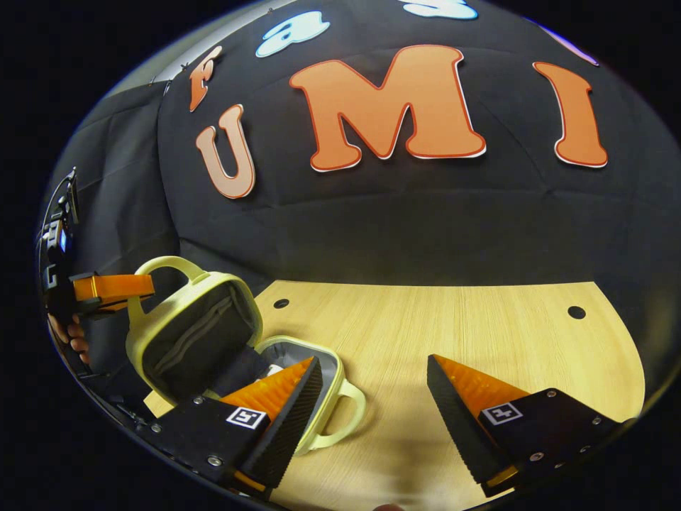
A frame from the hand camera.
Query: How far apart are pixel [399, 240] and pixel [540, 174] in real space, point to point?
Result: 36.8 cm
Query: Say the depth of pixel [445, 320].
Result: 46.1 cm
Query: Has pixel [323, 189] got more than 100 cm of space between it and the camera?
Result: No
Query: what is distance of pixel [378, 314] to the camera
Result: 54.6 cm
Query: Find the real distance, not the image one, between pixel [465, 147] and pixel [371, 378].
Result: 52.0 cm
